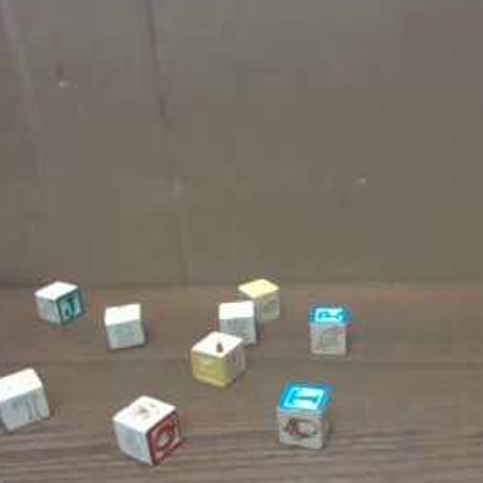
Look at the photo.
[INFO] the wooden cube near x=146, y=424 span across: 46 millimeters
